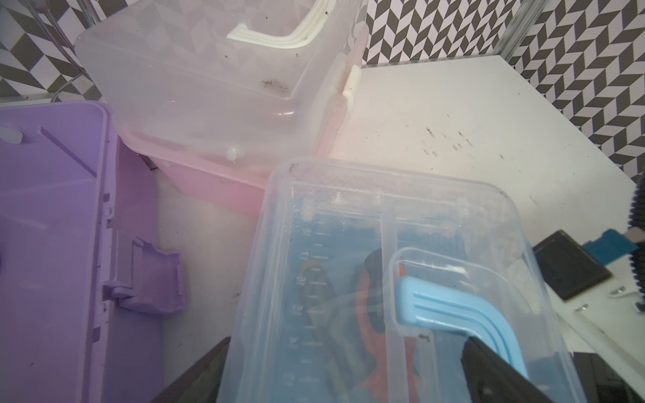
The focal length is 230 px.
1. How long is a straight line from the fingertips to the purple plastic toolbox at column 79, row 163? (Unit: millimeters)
Approx. 290 millimeters
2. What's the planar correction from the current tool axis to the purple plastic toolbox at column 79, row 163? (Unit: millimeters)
Left 246 millimeters, up 29 millimeters
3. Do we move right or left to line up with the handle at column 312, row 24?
Left
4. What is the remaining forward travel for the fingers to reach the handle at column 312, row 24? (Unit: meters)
Approx. 0.148 meters
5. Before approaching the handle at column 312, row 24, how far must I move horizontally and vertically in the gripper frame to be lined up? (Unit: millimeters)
Left 18 millimeters, up 129 millimeters
